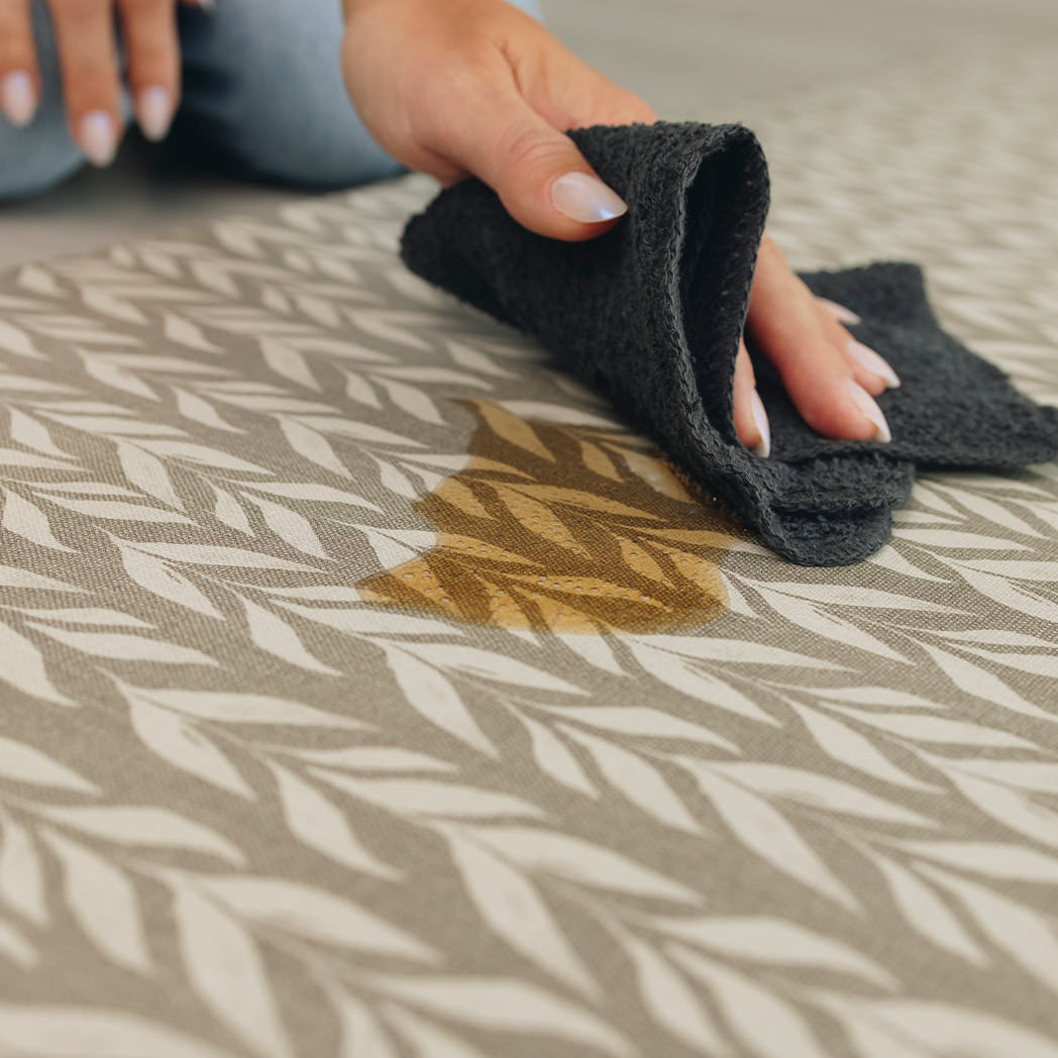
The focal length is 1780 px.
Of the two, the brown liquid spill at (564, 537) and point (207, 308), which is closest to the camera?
brown liquid spill at (564, 537)
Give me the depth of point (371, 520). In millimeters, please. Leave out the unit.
424
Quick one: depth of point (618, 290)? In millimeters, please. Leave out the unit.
452
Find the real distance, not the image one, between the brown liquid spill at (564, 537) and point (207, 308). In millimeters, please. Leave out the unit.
171
